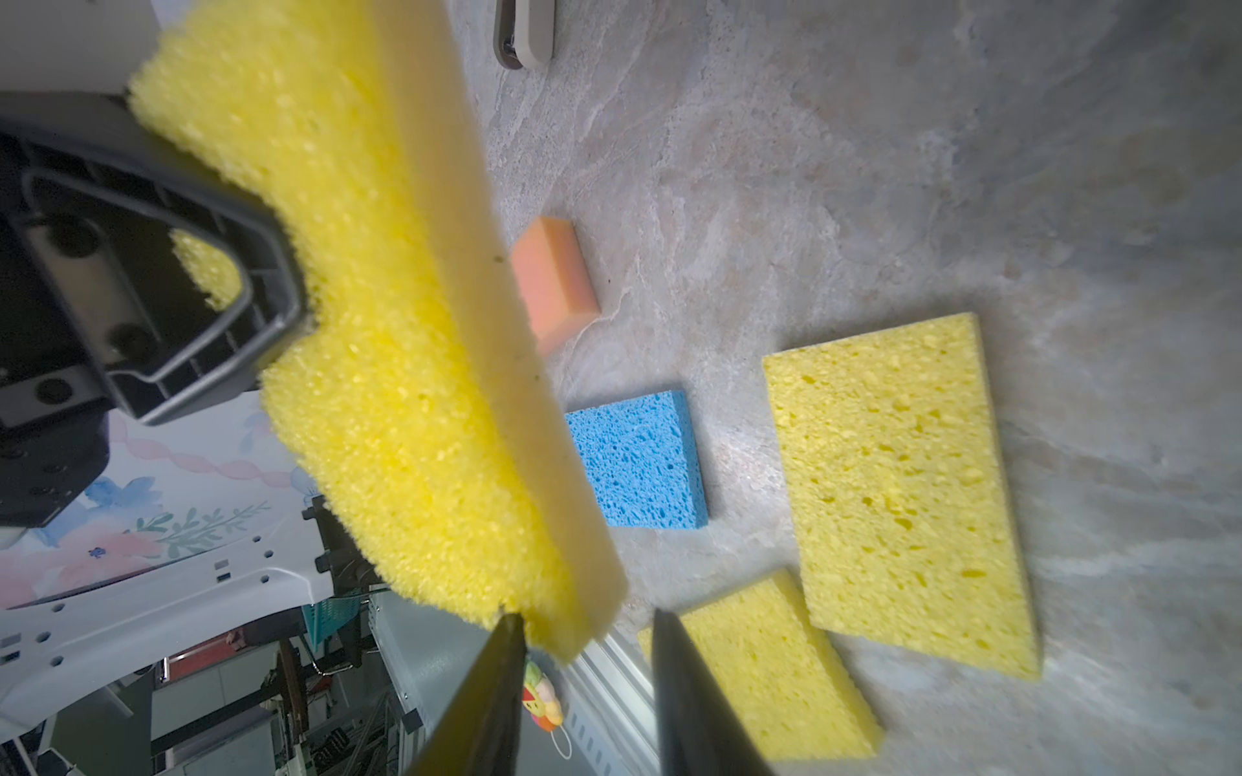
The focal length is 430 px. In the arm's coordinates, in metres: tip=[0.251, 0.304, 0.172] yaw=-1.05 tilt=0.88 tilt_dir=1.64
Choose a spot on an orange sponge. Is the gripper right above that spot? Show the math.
Orange sponge: pixel (563, 308)
Going straight down, the gripper lands at: (583, 636)
Error right in the image ≈ -0.160 m
Error up in the image ≈ 0.075 m
Image right, in the arm's axes = (cos(yaw), sin(yaw)) = (cos(-1.05), sin(-1.05)) = (0.498, -0.867)
Image up, in the arm's axes = (-sin(yaw), cos(yaw)) = (0.867, 0.498)
Move = error right × image right + error up × image up = -0.160 × (0.498, -0.867) + 0.075 × (0.867, 0.498) = (-0.015, 0.176) m
Goal = tip + move = (0.251, 0.304) + (-0.015, 0.176) = (0.236, 0.480) m
Distance to move = √((-0.015)² + 0.176²) = 0.177 m
Lined up (within 0.02 m)? 0.177 ≥ 0.02, so no
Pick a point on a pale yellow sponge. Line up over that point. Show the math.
Pale yellow sponge: pixel (783, 677)
Going straight down, the gripper lands at: (583, 636)
Error right in the image ≈ -0.015 m (as if seen from straight overhead; perspective puts the point's pixel right of the landing spot)
Error up in the image ≈ -0.100 m
Image right, in the arm's axes = (cos(yaw), sin(yaw)) = (cos(-1.05), sin(-1.05)) = (0.498, -0.867)
Image up, in the arm's axes = (-sin(yaw), cos(yaw)) = (0.867, 0.498)
Move = error right × image right + error up × image up = -0.015 × (0.498, -0.867) + (-0.100) × (0.867, 0.498) = (-0.094, -0.037) m
Goal = tip + move = (0.251, 0.304) + (-0.094, -0.037) = (0.157, 0.267) m
Distance to move = √((-0.094)² + (-0.037)²) = 0.101 m
Lined up before the move (within 0.02 m)? 0.101 ≥ 0.02, so no
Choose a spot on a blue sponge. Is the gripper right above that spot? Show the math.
Blue sponge: pixel (631, 438)
Going straight down, the gripper lands at: (583, 636)
Error right in the image ≈ -0.114 m (as if seen from straight overhead; perspective puts the point's pixel right of the landing spot)
Error up in the image ≈ -0.002 m
Image right, in the arm's axes = (cos(yaw), sin(yaw)) = (cos(-1.05), sin(-1.05)) = (0.498, -0.867)
Image up, in the arm's axes = (-sin(yaw), cos(yaw)) = (0.867, 0.498)
Move = error right × image right + error up × image up = -0.114 × (0.498, -0.867) + (-0.002) × (0.867, 0.498) = (-0.059, 0.098) m
Goal = tip + move = (0.251, 0.304) + (-0.059, 0.098) = (0.192, 0.402) m
Distance to move = √((-0.059)² + 0.098²) = 0.114 m
Lined up (within 0.02 m)? 0.114 ≥ 0.02, so no
